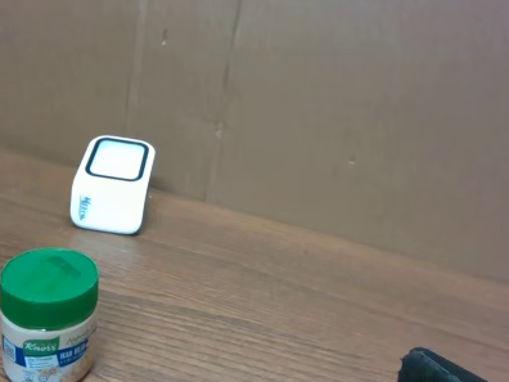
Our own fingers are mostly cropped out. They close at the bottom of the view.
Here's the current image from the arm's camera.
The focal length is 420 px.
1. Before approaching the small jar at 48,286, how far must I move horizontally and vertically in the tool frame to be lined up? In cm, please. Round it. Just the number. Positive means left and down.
(+10, +8)
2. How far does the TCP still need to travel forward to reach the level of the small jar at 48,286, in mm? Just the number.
153
